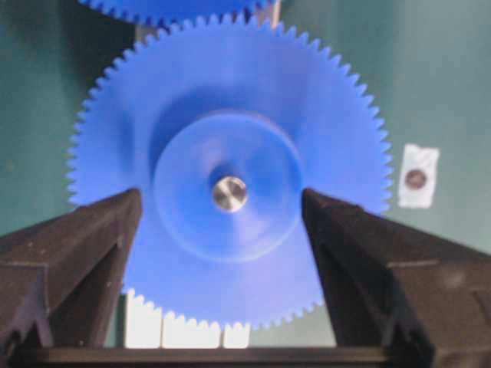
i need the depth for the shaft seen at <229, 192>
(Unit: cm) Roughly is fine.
17 centimeters

